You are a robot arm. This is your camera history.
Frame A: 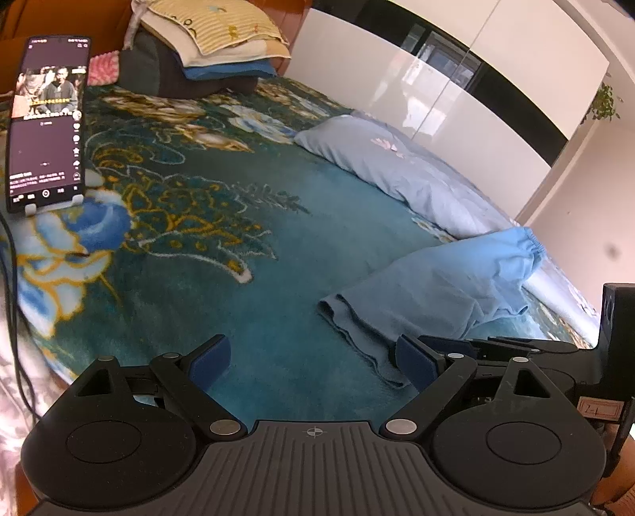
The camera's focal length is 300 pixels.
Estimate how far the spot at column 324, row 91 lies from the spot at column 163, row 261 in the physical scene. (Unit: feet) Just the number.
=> 6.2
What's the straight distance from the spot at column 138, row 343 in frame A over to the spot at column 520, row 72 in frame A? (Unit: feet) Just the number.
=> 7.8
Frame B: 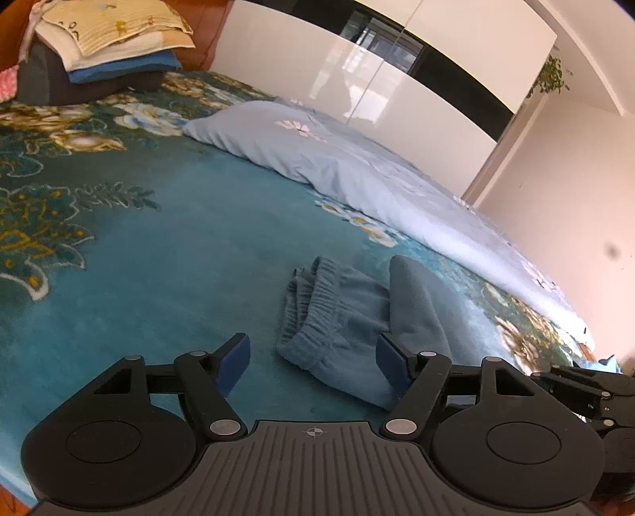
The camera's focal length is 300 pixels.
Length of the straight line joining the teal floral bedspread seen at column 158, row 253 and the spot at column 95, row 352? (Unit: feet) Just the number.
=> 0.4
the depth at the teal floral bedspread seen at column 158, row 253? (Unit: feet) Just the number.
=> 0.7
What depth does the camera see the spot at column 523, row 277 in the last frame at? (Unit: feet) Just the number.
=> 2.4
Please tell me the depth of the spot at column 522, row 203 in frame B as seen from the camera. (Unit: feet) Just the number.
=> 8.6
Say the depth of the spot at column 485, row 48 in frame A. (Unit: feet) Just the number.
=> 4.2
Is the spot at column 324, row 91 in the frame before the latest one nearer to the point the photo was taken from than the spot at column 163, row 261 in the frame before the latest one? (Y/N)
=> N
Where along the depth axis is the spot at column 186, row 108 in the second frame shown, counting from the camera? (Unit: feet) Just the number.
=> 2.0
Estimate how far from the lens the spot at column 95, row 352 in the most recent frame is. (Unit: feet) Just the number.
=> 0.4
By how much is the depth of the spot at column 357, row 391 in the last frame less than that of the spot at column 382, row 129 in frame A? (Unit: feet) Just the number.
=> 2.0
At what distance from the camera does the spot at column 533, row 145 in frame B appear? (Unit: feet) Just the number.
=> 8.4
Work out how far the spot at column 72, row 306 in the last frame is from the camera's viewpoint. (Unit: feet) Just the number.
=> 0.5
